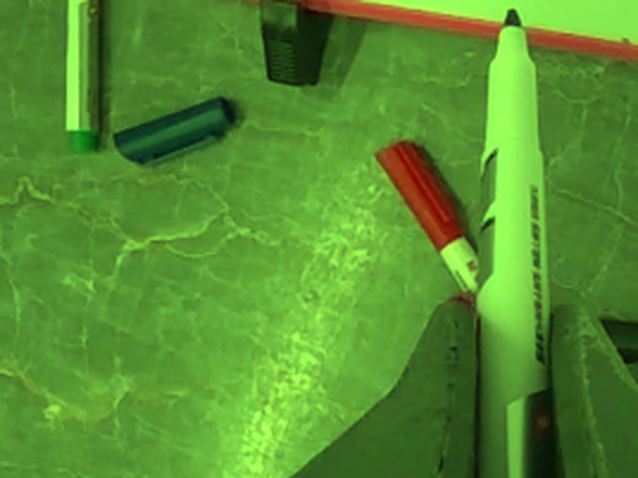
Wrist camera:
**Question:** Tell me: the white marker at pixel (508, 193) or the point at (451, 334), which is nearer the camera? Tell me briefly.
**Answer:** Should be the point at (451, 334).

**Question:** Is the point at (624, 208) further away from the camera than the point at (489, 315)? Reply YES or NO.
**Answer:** YES

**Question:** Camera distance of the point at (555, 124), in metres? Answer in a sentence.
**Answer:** I'd say 0.342 m.

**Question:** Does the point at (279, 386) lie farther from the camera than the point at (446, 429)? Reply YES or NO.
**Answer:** YES

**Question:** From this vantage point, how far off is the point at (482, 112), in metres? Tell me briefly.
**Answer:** Looks like 0.351 m.

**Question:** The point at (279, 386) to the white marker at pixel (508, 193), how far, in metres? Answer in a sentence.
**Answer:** The distance is about 0.231 m.

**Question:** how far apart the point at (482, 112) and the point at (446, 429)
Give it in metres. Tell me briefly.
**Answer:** About 0.271 m, straight-line.

